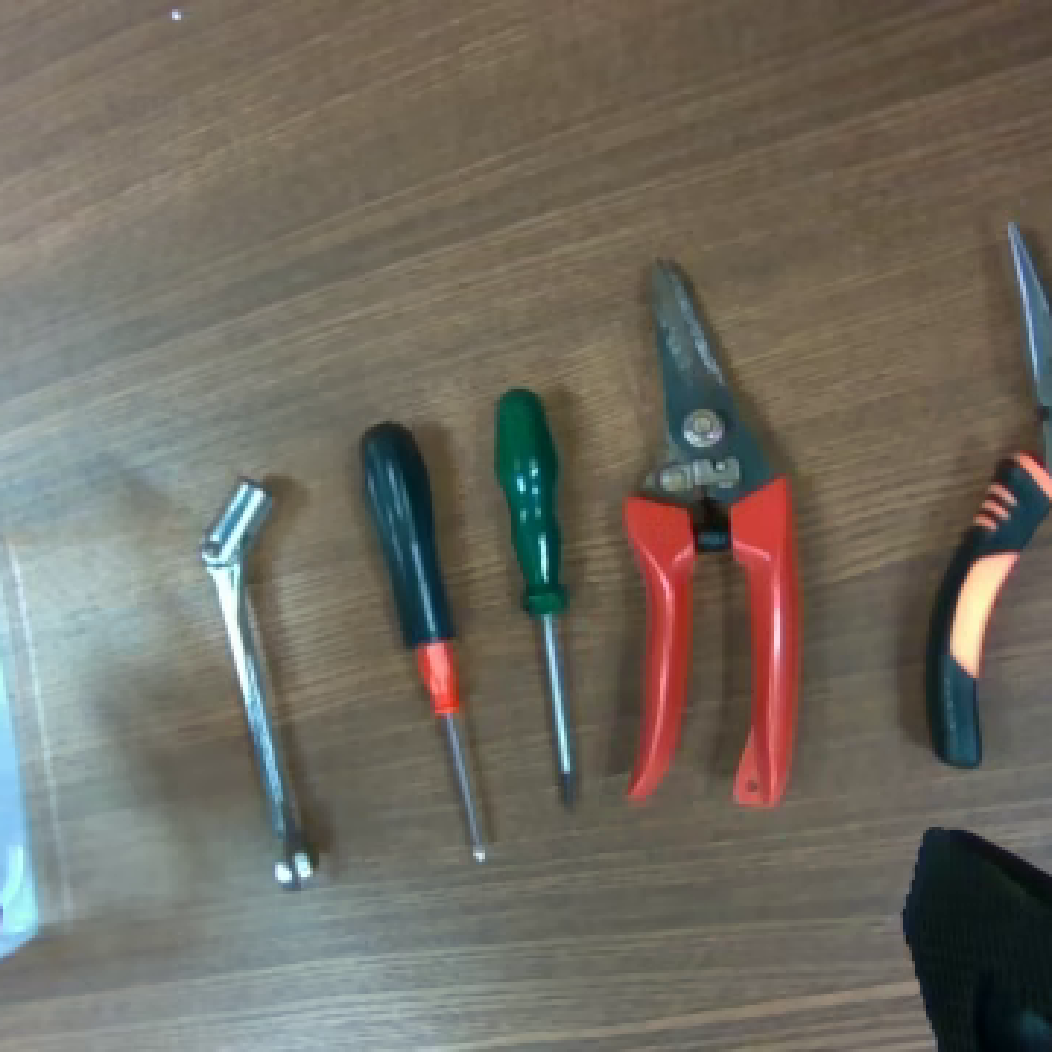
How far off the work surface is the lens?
12.5 inches

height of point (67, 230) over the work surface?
0.0 inches

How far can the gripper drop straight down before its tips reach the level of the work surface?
8.8 inches

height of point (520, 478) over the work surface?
0.7 inches

